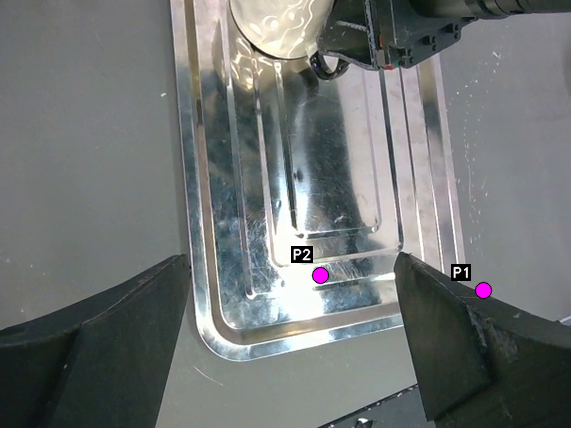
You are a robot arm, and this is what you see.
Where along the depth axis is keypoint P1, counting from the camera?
It's about 37.7 centimetres away.
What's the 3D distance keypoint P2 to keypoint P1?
My estimate is 18.9 centimetres.
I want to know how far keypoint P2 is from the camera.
31.3 centimetres from the camera.
